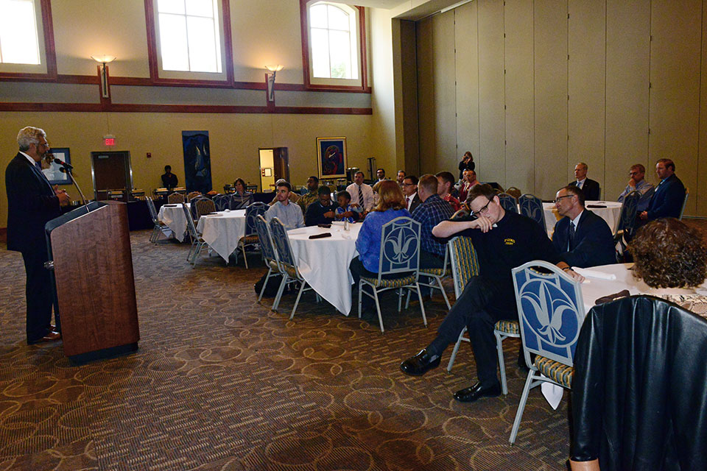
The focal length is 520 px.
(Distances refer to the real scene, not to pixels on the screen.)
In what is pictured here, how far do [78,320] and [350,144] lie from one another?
13859 mm

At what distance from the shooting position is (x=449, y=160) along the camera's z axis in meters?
15.5

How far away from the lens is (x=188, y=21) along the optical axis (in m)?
14.4

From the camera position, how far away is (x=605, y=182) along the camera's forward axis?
454 inches

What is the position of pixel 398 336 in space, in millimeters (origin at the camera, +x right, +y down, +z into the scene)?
(379, 862, 4426)

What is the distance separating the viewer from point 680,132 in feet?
33.1

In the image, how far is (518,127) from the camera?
13281mm

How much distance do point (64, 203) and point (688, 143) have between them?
1065cm

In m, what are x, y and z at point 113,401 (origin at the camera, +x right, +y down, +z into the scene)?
(-1.55, 1.07, 3.36)

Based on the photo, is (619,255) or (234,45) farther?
(234,45)

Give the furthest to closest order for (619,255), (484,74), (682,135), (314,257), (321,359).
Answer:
(484,74) → (682,135) → (619,255) → (314,257) → (321,359)

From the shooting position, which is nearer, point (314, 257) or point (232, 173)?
point (314, 257)

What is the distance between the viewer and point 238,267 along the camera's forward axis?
792 centimetres

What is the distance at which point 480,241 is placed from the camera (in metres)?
3.40

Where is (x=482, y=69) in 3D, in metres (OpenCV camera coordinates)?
(3.48, -4.47, 13.98)

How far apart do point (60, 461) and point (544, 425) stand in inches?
102

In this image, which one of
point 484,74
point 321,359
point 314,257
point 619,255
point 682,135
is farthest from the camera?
point 484,74

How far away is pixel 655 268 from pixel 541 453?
1152mm

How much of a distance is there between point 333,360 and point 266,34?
1354cm

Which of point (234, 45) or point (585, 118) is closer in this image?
point (585, 118)

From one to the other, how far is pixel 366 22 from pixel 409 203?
11318 mm

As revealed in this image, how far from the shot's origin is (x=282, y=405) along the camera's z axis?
3.23 meters

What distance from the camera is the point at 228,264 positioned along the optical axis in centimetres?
816
